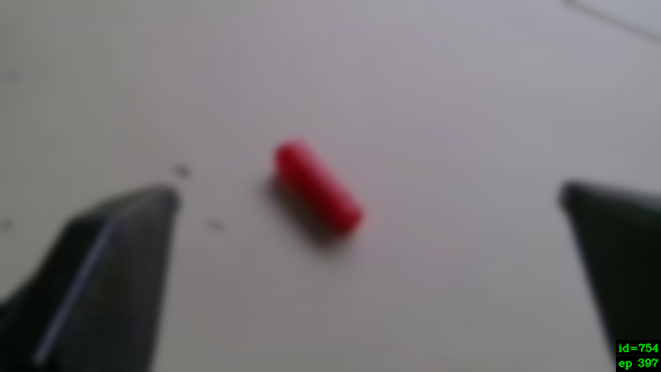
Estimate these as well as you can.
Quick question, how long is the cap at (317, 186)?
~3.5 centimeters.
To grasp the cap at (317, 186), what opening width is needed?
~1.2 centimeters.
